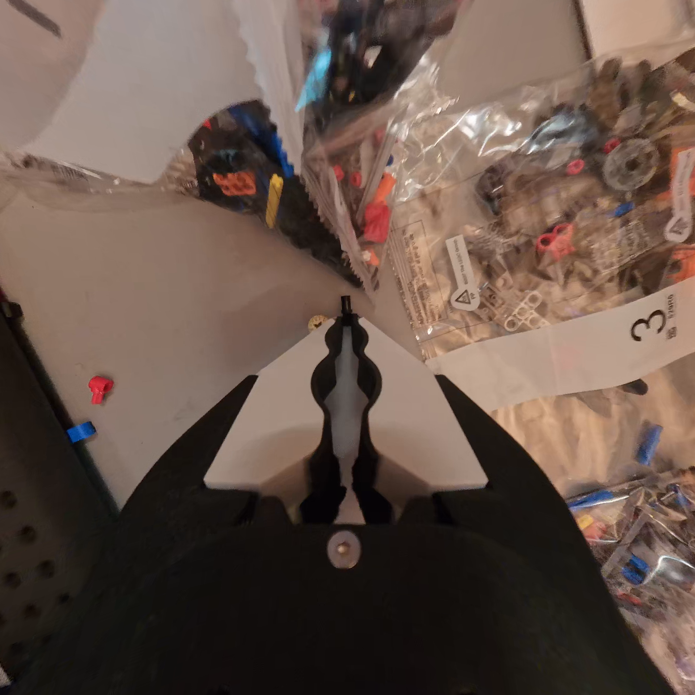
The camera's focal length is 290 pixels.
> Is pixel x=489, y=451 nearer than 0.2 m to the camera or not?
yep
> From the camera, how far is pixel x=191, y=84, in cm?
approximately 6.5 cm
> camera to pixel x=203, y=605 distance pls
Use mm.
approximately 43 mm
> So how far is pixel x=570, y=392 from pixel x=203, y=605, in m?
approximately 0.183 m
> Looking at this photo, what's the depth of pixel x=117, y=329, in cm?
approximately 16.4 cm
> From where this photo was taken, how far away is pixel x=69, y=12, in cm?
approximately 6.7 cm
